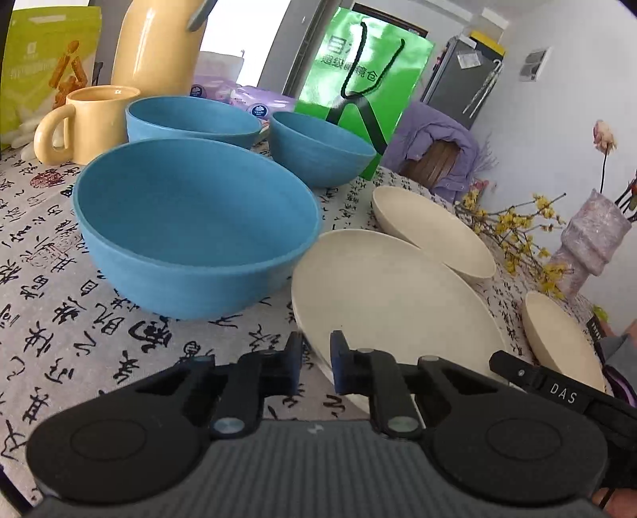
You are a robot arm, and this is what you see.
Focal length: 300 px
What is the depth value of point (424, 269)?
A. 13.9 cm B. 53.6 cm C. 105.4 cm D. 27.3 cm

D.

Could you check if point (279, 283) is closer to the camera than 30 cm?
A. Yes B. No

A.

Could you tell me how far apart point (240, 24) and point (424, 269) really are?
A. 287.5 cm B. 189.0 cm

A.

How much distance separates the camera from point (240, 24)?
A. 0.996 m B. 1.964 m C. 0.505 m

B.

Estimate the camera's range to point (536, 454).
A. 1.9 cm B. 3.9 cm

B.

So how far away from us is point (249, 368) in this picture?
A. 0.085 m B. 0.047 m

A.

